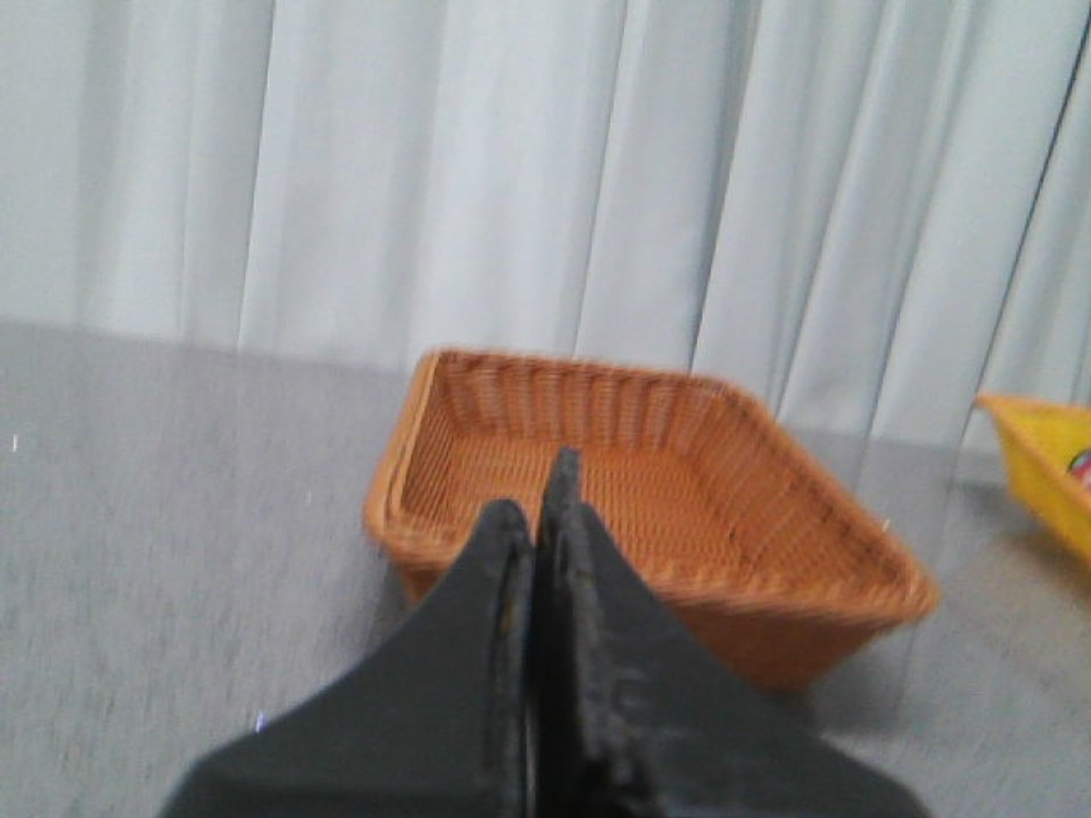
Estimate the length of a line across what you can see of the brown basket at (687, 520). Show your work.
Actual size ≈ 25.6 cm
Edges: (389, 444), (932, 583)
Size in the image = √((932 - 389)² + (583 - 444)²) = 561 px
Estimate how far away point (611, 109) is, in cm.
74.6
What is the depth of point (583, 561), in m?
0.098
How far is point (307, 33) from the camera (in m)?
0.726
